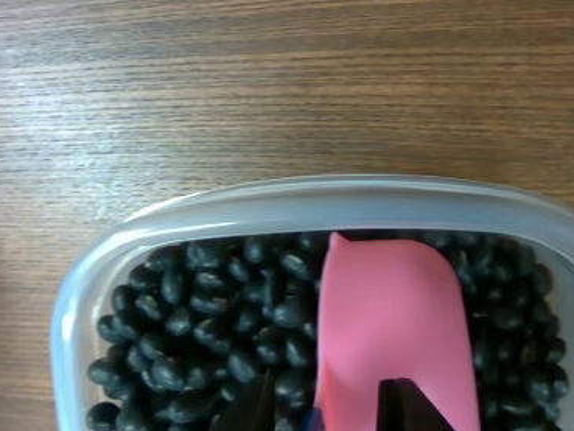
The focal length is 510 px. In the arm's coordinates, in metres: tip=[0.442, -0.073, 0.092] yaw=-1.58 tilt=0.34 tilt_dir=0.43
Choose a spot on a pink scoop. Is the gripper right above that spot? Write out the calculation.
Pink scoop: at (392, 321)
Where the gripper would land: (349, 351)
Error right in the picture ≈ 0.010 m
Error up in the picture ≈ 0.006 m
Picture right, in the arm's axes = (cos(yaw), sin(yaw)) = (cos(-1.58), sin(-1.58)) = (-0.009, -1.000)
Picture up, in the arm's axes = (-sin(yaw), cos(yaw)) = (1.000, -0.009)
Move = error right · picture right + error up · picture up = 0.010 · (-0.009, -1.000) + 0.006 · (1.000, -0.009) = (0.006, -0.010) m
Target = tip + move = (0.442, -0.073) + (0.006, -0.010) = (0.448, -0.083) m
Distance to move = √(0.006² + (-0.010)²) = 0.012 m
Lined up (within 0.02 m)? 0.012 < 0.02, so yes
